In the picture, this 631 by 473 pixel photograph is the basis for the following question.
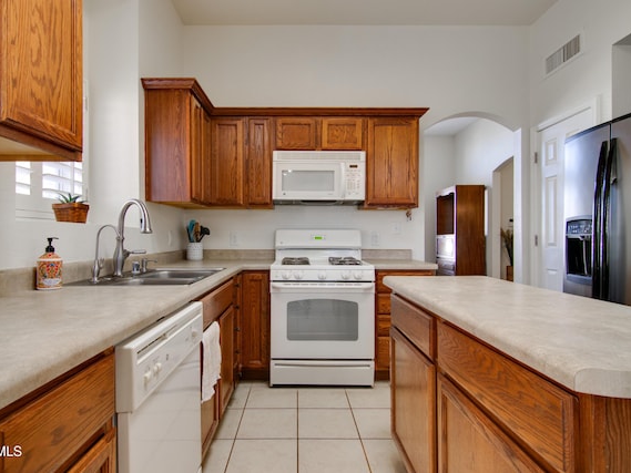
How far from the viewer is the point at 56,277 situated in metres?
1.37

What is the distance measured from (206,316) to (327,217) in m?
1.85

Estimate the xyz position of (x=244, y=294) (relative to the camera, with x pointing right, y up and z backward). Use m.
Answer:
(-0.55, -0.45, -2.70)

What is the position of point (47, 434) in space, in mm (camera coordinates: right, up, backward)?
(-468, -346, -593)

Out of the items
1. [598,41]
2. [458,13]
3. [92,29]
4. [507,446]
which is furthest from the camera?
[458,13]

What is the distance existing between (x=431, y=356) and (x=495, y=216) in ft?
16.1

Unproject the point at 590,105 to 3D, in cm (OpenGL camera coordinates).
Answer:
(205, 98, -274)

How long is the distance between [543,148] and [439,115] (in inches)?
38.2

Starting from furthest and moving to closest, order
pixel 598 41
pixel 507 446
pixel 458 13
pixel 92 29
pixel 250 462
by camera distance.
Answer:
pixel 458 13, pixel 598 41, pixel 92 29, pixel 250 462, pixel 507 446

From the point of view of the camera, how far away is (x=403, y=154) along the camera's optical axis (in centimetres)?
303

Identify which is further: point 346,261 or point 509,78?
point 509,78

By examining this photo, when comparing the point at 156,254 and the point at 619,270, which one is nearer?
the point at 619,270

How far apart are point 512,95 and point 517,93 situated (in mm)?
47

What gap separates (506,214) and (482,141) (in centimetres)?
122

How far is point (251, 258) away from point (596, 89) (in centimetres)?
304

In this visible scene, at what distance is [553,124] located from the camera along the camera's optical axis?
316 centimetres

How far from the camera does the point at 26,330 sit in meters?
0.76

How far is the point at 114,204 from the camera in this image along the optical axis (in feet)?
7.48

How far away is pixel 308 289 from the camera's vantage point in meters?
2.62

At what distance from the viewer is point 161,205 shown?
2683 mm

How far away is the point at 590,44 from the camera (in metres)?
2.79

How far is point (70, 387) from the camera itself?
0.66 m
